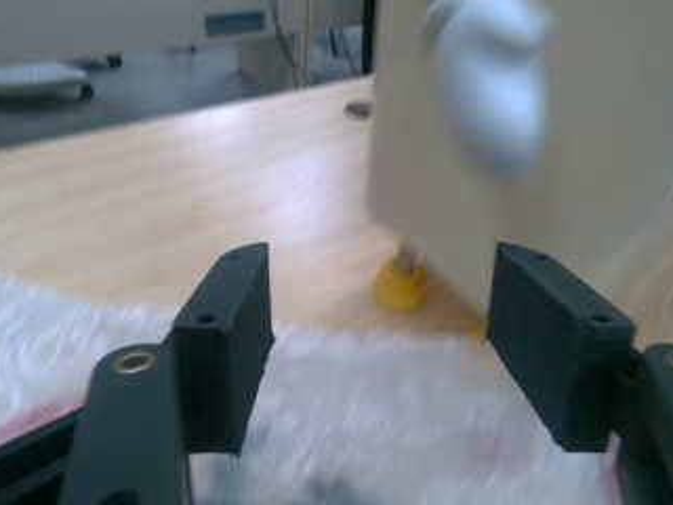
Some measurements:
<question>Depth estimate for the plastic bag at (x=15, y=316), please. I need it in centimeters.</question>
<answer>~28.4 centimeters</answer>
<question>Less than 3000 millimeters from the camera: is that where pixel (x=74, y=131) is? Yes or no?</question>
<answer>Yes</answer>
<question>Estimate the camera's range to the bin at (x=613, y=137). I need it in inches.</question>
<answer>~7.1 inches</answer>
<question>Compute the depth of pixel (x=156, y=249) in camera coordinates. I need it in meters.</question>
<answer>~0.345 meters</answer>
